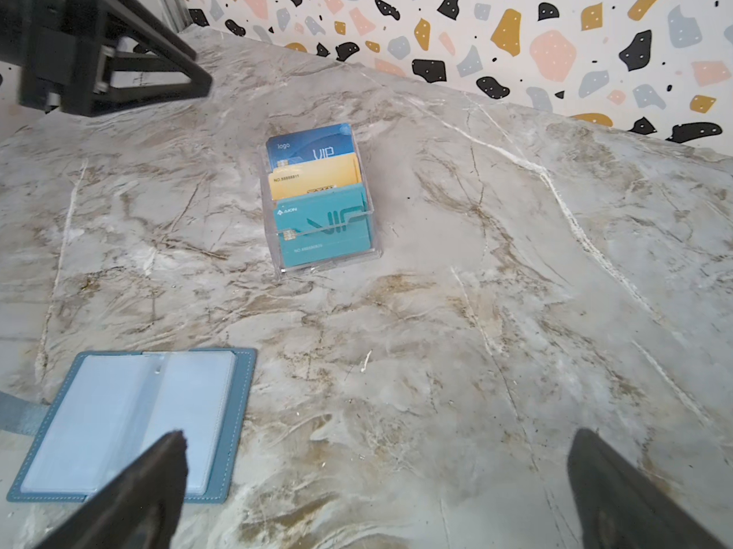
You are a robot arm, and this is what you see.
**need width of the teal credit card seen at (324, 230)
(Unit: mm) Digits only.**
62

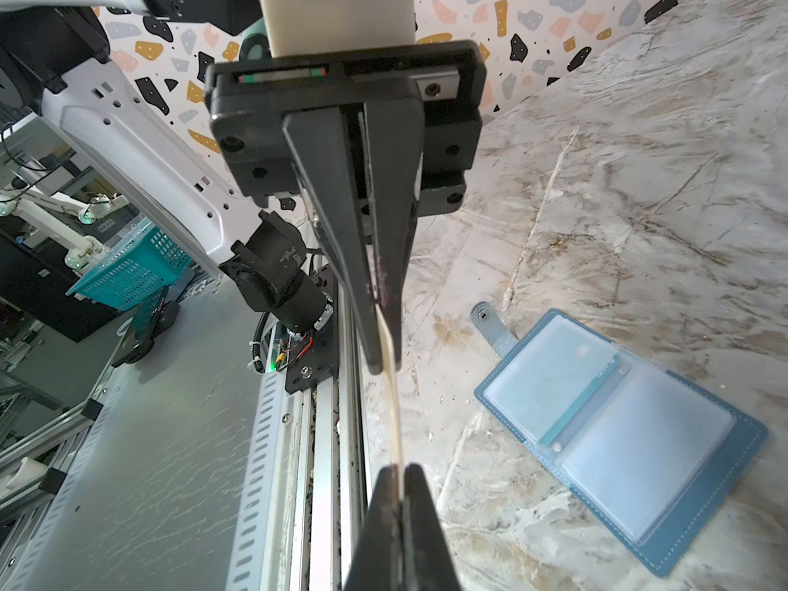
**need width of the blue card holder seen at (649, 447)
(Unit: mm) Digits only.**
97

